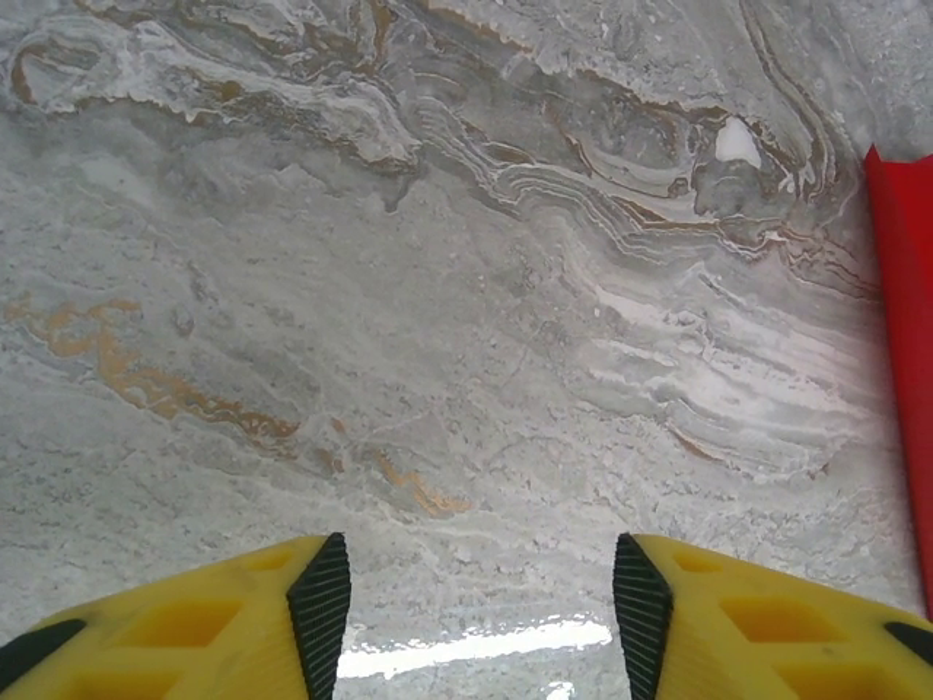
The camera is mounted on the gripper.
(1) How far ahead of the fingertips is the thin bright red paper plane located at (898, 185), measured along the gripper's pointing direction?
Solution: 0.16 m.
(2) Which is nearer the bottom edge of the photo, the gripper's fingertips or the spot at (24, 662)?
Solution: The spot at (24, 662).
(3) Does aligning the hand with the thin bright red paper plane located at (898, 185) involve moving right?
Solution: Yes.
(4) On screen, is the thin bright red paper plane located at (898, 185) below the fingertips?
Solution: No.
